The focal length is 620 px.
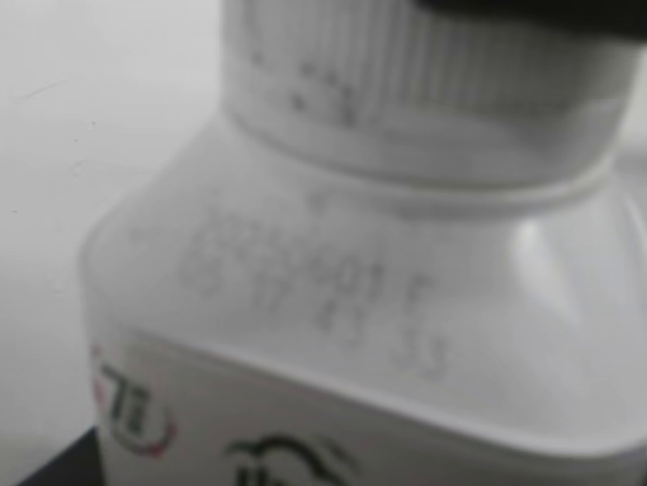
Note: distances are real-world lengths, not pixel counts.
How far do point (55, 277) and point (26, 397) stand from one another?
0.055m

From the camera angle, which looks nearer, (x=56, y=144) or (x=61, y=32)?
(x=56, y=144)

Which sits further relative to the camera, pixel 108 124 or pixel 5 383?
pixel 108 124

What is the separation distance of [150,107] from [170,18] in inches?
6.67

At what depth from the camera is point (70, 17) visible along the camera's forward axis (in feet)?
1.538

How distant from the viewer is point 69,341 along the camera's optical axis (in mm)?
203

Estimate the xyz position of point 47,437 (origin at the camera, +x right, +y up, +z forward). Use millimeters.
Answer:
(-75, -53, 174)

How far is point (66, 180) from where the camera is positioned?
0.922 ft

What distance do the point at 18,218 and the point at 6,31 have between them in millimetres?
245

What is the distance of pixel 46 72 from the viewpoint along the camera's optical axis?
1.241 feet

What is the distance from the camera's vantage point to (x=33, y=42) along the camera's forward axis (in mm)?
418

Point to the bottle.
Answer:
(368, 343)

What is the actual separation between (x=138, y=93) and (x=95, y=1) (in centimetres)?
19.7

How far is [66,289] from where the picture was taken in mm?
223

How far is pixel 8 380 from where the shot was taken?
189mm

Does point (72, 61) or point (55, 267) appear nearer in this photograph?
point (55, 267)

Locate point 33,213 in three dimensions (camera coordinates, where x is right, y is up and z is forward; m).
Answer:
(-0.119, 0.012, 0.259)

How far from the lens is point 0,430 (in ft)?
0.573
